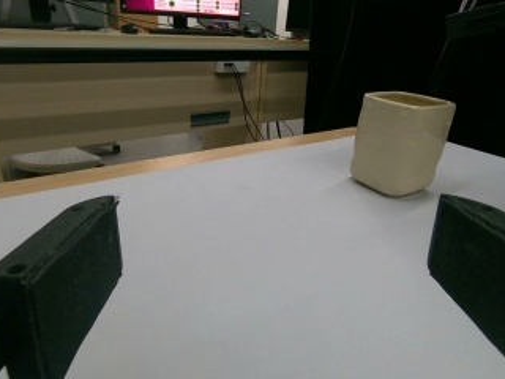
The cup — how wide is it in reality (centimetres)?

9.6 centimeters

